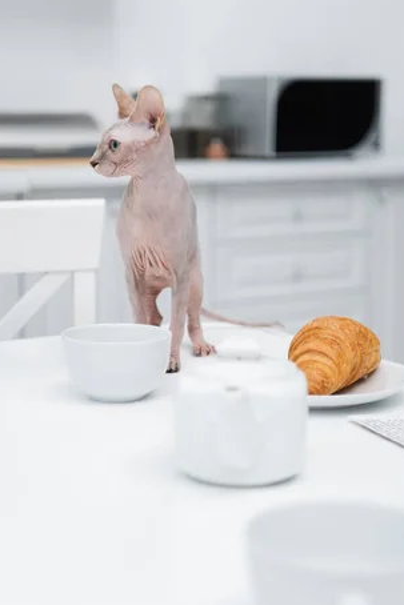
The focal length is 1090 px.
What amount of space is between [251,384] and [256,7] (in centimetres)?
312

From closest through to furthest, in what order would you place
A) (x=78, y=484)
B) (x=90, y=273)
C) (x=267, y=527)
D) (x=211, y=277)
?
1. (x=267, y=527)
2. (x=78, y=484)
3. (x=90, y=273)
4. (x=211, y=277)

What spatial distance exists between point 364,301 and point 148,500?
2718 millimetres

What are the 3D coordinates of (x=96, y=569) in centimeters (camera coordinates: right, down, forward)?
(-6, 16, 65)

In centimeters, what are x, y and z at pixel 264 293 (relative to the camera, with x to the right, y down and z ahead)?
(18, -3, 317)

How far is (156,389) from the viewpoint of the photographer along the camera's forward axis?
3.56 ft

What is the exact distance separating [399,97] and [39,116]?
1.52 metres

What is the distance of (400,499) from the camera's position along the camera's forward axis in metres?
0.78

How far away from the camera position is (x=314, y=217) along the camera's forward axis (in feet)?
10.7

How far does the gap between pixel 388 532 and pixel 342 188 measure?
2.78 meters

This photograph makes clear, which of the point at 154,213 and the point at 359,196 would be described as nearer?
the point at 154,213

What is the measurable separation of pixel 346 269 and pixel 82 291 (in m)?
1.89

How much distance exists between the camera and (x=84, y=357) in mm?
1026

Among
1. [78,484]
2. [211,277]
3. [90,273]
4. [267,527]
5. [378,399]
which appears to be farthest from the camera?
[211,277]

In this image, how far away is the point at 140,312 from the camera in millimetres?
1174

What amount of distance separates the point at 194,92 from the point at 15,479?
2.90m

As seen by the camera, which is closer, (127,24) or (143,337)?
(143,337)

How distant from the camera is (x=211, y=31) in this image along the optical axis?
3.61m

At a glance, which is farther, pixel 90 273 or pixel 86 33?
pixel 86 33

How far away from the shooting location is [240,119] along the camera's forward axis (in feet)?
11.2

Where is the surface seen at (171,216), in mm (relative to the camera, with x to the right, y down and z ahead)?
(-31, -87, 1111)

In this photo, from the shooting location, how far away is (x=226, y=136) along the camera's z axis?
3.47 metres

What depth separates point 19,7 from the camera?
130 inches
